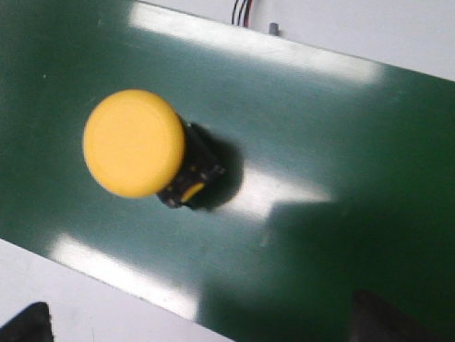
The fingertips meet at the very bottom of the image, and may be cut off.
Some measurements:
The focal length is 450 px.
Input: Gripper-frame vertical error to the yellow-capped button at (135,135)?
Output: 3.8 centimetres up
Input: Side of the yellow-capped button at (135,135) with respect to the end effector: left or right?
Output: left
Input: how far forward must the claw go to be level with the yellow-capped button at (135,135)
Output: 6.3 centimetres
